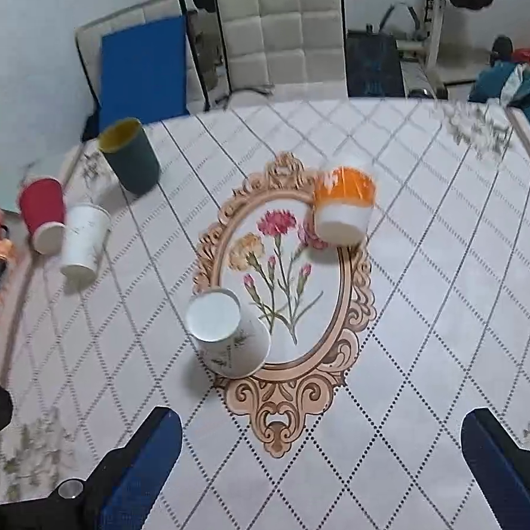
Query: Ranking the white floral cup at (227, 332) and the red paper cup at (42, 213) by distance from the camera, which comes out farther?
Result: red paper cup
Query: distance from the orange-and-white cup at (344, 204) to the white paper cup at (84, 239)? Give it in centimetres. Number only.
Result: 34.4
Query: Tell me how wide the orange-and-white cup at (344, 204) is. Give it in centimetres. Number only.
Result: 7.1
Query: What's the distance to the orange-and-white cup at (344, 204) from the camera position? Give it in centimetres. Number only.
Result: 40.4
